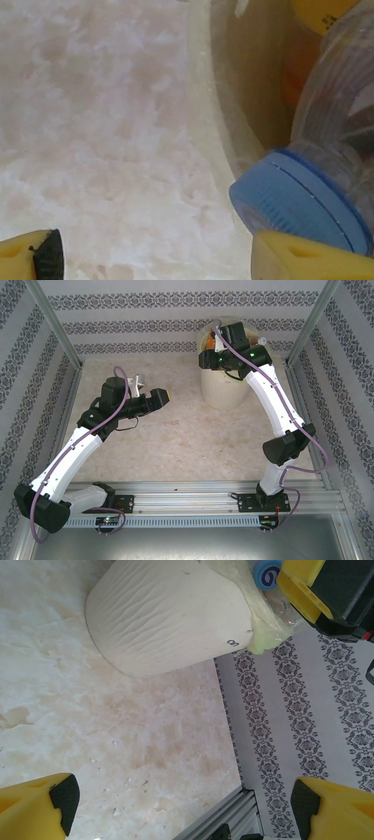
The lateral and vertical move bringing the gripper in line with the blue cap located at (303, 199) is 1.2 in right and 0.5 in up.
